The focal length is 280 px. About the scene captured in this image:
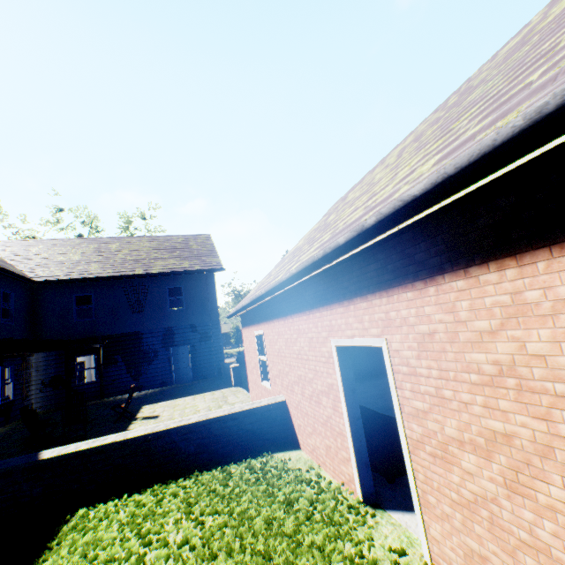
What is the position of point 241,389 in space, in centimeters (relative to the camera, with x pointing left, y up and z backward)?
(181, -473, -1246)

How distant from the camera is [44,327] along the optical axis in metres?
15.6

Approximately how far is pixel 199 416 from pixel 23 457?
9.80ft

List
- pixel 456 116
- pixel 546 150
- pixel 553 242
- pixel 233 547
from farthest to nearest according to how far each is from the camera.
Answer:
pixel 456 116 > pixel 233 547 > pixel 553 242 > pixel 546 150

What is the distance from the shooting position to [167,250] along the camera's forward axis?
2098cm

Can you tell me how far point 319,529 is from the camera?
3354mm

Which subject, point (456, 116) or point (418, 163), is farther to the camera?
point (456, 116)

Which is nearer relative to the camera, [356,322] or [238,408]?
[356,322]

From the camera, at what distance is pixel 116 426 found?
9383mm

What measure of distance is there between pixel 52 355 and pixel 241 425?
15.0 metres

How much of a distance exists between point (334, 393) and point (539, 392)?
2.84m

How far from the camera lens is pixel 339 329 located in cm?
398

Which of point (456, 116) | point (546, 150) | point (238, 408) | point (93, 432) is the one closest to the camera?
point (546, 150)

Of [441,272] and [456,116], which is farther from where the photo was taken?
[456,116]

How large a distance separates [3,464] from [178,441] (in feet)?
9.24

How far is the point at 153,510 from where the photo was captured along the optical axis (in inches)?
167

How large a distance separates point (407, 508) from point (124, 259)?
20.1 meters

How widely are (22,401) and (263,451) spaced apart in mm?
14815

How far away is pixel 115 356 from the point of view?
53.8 feet

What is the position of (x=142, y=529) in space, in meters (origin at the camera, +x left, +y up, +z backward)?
(1.95, -3.44, -3.93)

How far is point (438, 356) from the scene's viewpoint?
2451 millimetres

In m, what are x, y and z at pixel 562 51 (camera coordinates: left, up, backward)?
(-1.81, 1.49, -1.83)

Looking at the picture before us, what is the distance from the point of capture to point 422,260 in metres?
2.52
